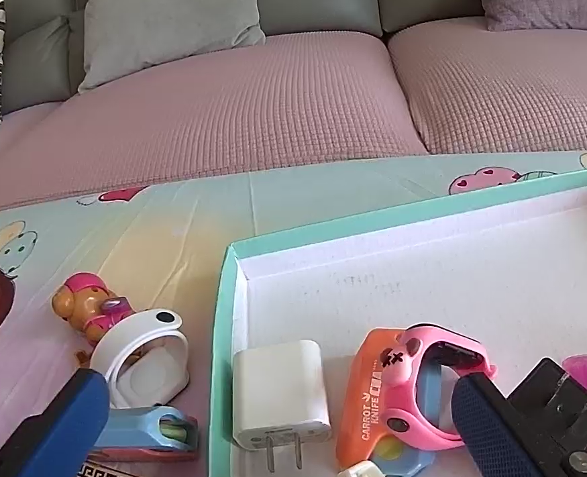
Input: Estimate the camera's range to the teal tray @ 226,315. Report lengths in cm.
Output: The camera is 21 centimetres from the teal tray @ 226,315.
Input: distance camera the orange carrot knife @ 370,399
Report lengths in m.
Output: 0.16 metres or so.
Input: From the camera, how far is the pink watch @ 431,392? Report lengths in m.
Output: Close to 0.16 metres.
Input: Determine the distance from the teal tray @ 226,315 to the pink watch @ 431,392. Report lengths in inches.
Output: Approximately 4 inches.
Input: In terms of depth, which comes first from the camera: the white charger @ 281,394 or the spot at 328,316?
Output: The white charger @ 281,394, it seems.
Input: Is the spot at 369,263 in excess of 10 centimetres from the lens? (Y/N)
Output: Y.
